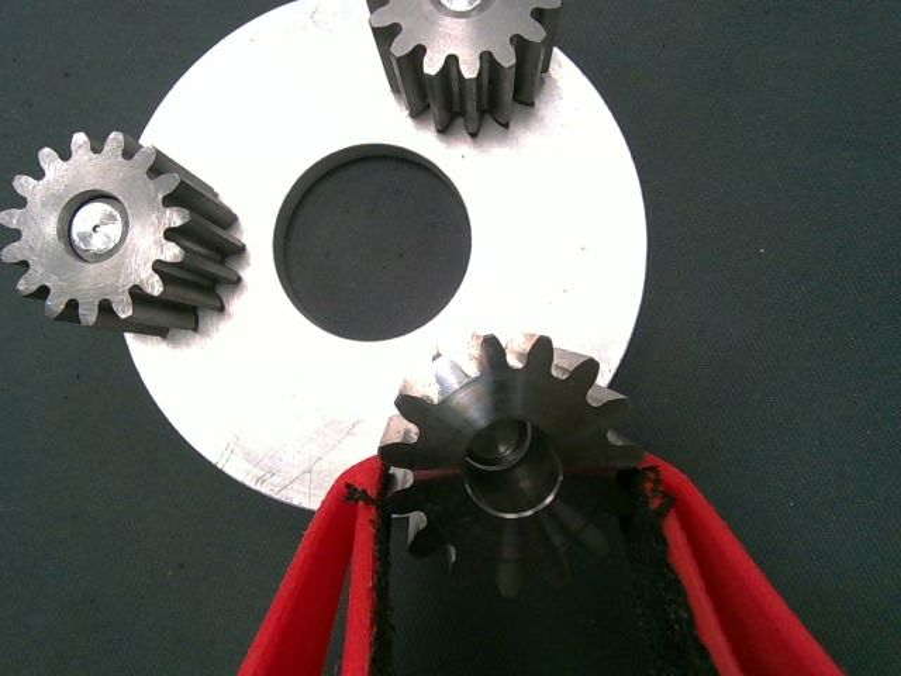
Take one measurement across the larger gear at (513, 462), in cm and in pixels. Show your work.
True size: about 3.9 cm
Opposite edges: (411, 517), (627, 402)
Size in pixels = sqrt((627 - 411)^2 + (517 - 402)^2) = 245 px
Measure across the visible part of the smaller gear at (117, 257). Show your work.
True size: about 4.2 cm
Opposite edges: (107, 328), (134, 140)
Size in pixels = sqrt((134 - 107)^2 + (328 - 140)^2) = 190 px
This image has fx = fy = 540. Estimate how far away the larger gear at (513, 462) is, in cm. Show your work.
Depth = focal length * true size / size in pixels = 540 * 3.9 / 245 = 8.6 cm
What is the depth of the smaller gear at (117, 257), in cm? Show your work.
Depth = focal length * true size / size in pixels = 540 * 4.2 / 190 = 11.9 cm
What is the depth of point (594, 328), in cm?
13.6
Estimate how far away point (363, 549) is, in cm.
7.4
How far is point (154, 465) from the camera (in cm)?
14.6
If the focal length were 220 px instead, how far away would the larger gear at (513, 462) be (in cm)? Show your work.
Depth = focal length * true size / size in pixels = 220 * 3.9 / 245 = 3.5 cm
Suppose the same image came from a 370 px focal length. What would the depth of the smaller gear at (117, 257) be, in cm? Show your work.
Depth = focal length * true size / size in pixels = 370 * 4.2 / 190 = 8.2 cm
